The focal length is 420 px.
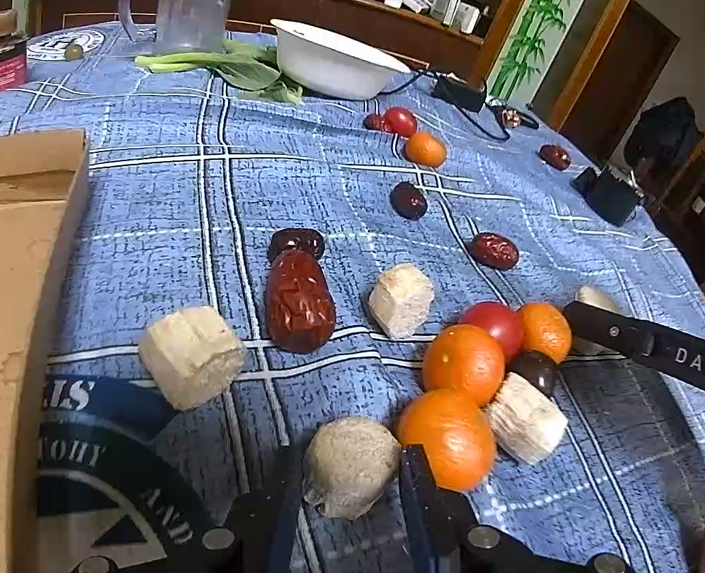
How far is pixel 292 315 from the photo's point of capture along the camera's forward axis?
0.151 meters

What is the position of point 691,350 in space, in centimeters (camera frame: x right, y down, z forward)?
(13.1, 1.9, 12.1)

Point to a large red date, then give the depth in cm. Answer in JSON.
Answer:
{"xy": [299, 301], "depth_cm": 15.2}

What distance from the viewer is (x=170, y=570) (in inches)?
2.35

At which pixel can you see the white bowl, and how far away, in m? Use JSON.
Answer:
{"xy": [336, 66], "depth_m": 0.354}

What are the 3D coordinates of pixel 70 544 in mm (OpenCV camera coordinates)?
(-84, 72, 84)

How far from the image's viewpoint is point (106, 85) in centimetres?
30.8

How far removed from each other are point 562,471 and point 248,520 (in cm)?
14.4

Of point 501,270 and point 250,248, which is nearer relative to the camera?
point 250,248

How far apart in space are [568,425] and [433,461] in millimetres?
103

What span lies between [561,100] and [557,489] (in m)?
1.121

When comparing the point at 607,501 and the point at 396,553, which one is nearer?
the point at 396,553

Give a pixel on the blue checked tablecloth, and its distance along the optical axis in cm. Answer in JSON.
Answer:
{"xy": [162, 188], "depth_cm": 21.7}

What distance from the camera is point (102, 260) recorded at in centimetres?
16.8

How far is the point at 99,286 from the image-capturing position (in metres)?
0.155

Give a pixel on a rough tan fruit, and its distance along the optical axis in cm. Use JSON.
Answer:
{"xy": [351, 466], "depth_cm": 11.2}

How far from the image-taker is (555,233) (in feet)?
1.041

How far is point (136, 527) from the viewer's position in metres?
0.096

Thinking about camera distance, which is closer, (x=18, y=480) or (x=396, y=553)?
(x=18, y=480)

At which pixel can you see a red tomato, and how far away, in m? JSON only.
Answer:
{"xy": [493, 322], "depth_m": 0.177}

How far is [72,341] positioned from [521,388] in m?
0.176

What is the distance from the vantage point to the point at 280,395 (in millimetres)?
146
